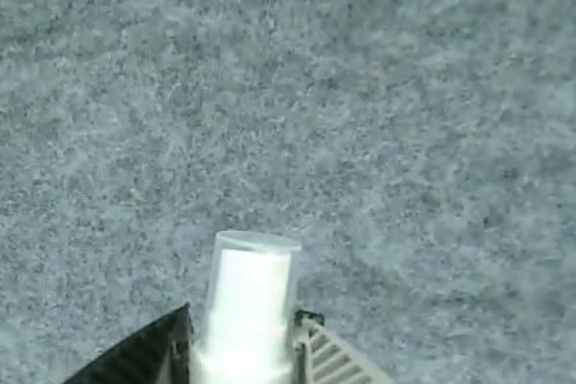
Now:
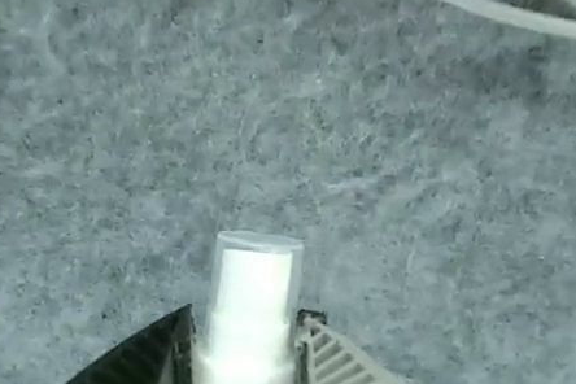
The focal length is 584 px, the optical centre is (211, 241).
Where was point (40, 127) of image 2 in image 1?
[448, 13]
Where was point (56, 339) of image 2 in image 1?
[428, 245]
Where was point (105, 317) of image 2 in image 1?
[490, 222]
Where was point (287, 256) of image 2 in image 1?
moved
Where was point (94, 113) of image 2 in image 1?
out of view
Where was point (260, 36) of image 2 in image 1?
out of view
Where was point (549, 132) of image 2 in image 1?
out of view
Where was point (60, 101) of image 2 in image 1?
out of view
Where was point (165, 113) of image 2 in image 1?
out of view
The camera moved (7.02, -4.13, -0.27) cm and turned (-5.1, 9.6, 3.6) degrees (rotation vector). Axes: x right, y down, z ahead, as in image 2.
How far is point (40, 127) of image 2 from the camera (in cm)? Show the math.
In image 1: (448, 13)
Lens distortion: small
With the camera's turn undone = (448, 13) rotated by (5.1, -9.6, -3.6) degrees = (331, -47)
Disparity in x = 331 - 40 = 291 px
Pixels from centre = 331 - 211 = 120 px
Depth = (focal length * move right - pixels from centre * move ahead) / disparity = (584 * 7.02 - 120 * (-0.27)) / 291 = (4099.68 - (-32.4)) / 291 = 4132.08 / 291 = 14.2 cm
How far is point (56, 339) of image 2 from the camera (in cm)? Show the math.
In image 1: (428, 245)
Lens distortion: small
With the camera's turn undone = (428, 245) rotated by (5.1, -9.6, -3.6) degrees = (321, 184)
Disparity in x = 321 - 56 = 265 px
Pixels from centre = 321 - 211 = 110 px
Depth = (focal length * move right - pixels from centre * move ahead) / disparity = (584 * 7.02 - 110 * (-0.27)) / 265 = (4099.68 - (-29.7)) / 265 = 4129.38 / 265 = 15.6 cm
